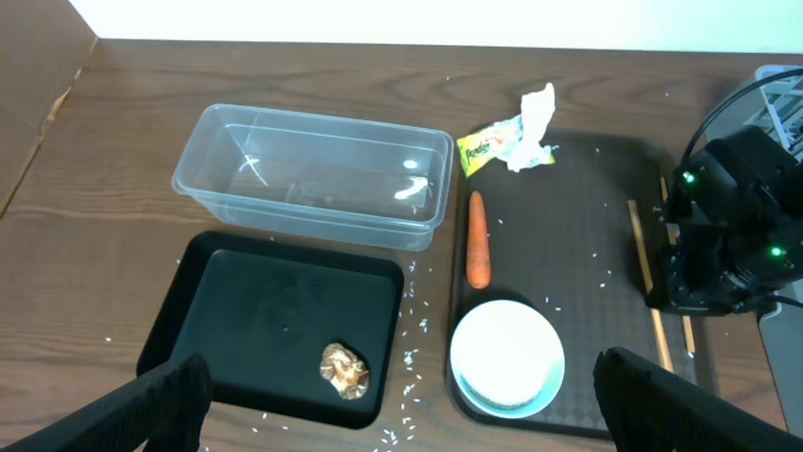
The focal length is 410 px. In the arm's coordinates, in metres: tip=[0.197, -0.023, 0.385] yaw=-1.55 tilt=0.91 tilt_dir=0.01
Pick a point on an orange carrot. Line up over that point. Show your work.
Orange carrot: pixel (478, 252)
Spot straight below the gripper: (397, 413)
Offset right in the image ~ 0.097 m
Offset up in the image ~ 0.180 m
Image right, in the arm's axes = (cos(yaw), sin(yaw)) = (cos(-1.55), sin(-1.55)) = (0.021, -1.000)
Image up, in the arm's axes = (-sin(yaw), cos(yaw)) = (1.000, 0.021)
Move = offset right * image right + offset up * image up = 0.097 * (0.021, -1.000) + 0.180 * (1.000, 0.021) = (0.182, -0.093) m
Target = tip + move = (0.197, -0.023) + (0.182, -0.093) = (0.379, -0.116) m
Distance to move = sqrt(0.182**2 + (-0.093)**2) = 0.204 m
Lined up before moving (within 0.02 m)? 0.204 >= 0.02, so no
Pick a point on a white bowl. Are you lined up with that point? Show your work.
White bowl: pixel (506, 353)
Spot straight below the gripper: (397, 413)
Offset right in the image ~ 0.121 m
Offset up in the image ~ 0.062 m
Image right, in the arm's axes = (cos(yaw), sin(yaw)) = (cos(-1.55), sin(-1.55)) = (0.021, -1.000)
Image up, in the arm's axes = (-sin(yaw), cos(yaw)) = (1.000, 0.021)
Move = offset right * image right + offset up * image up = 0.121 * (0.021, -1.000) + 0.062 * (1.000, 0.021) = (0.065, -0.120) m
Target = tip + move = (0.197, -0.023) + (0.065, -0.120) = (0.262, -0.143) m
Distance to move = sqrt(0.065**2 + (-0.120)**2) = 0.136 m
Lined up (within 0.02 m)? 0.136 >= 0.02, so no
